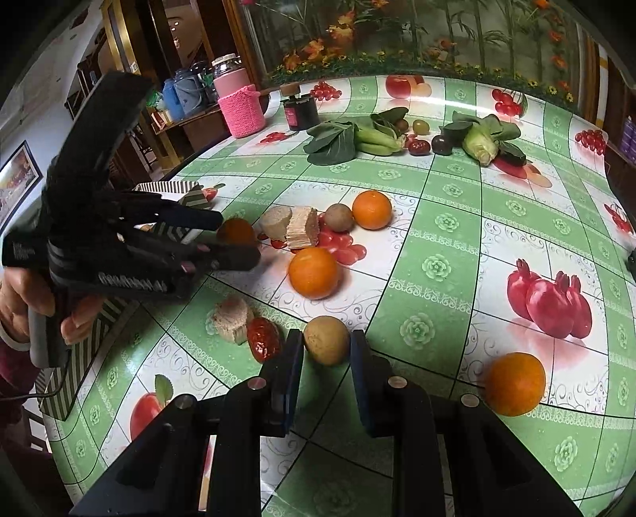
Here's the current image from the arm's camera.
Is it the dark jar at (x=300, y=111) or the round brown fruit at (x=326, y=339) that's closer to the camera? round brown fruit
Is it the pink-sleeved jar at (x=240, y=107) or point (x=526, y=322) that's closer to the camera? point (x=526, y=322)
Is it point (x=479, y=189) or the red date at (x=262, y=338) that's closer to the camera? red date at (x=262, y=338)
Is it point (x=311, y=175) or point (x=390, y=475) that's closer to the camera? point (x=390, y=475)
